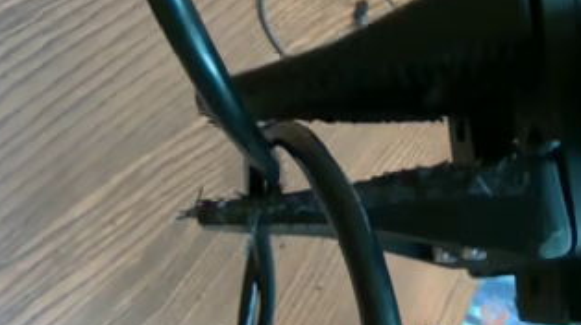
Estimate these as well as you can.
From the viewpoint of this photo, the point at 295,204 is 0.14 m away.
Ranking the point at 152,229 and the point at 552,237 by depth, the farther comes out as the point at 152,229.
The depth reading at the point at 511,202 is 0.12 m.
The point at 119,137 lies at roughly 0.44 m from the camera.
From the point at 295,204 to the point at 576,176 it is 0.06 m.
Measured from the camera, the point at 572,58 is 0.12 m away.
